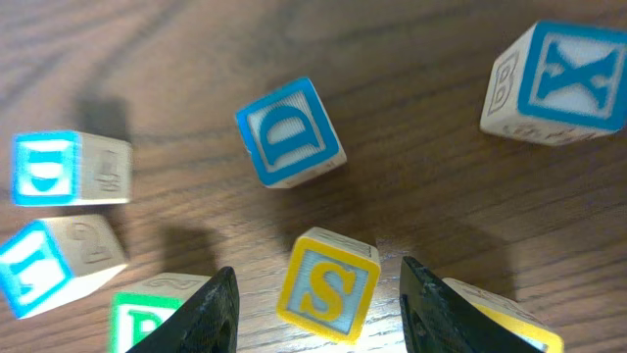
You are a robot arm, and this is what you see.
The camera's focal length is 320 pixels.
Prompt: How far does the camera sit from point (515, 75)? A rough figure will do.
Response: Somewhere near 10 centimeters.

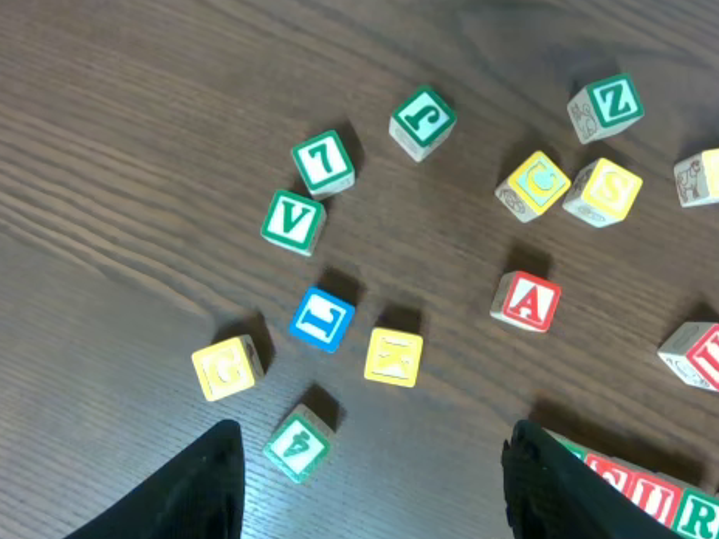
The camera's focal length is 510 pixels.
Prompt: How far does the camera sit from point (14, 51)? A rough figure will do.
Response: Somewhere near 34 centimeters.

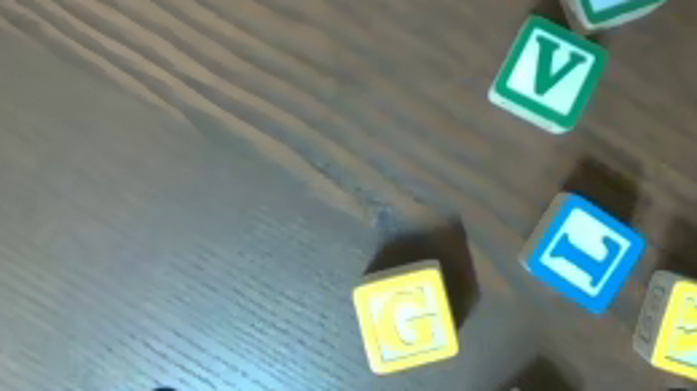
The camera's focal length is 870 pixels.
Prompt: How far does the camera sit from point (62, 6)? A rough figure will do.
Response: Somewhere near 33 centimeters.

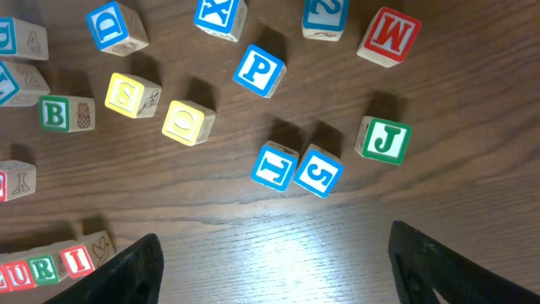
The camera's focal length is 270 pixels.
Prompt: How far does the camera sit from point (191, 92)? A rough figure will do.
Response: Somewhere near 25 centimeters.

